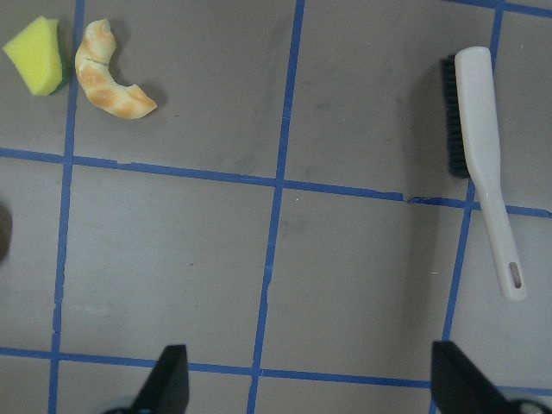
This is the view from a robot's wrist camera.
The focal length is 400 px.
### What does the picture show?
A grey surface marked with a grid of blue lines holds a white brush with dark bristles, a curved tan and orange item and a yellow-green block, with dark gripper tips at the bottom edge.

### Shift needed to aim at the point near <108, 78>, excluding any forward motion? Reply in plain English.
The offset is 200 mm left and 173 mm up.

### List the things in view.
A yellow-green block, a curved tan and orange item, a white brush with dark bristles, part of a brown object at the left edge, and dark gripper tips.

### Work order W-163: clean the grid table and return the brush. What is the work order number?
W-163

### The point near <108, 78> — how far ahead of the fingertips along the approach axis? Reply in plain English.
Looks like 295 mm.

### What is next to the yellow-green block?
A curved tan and orange item

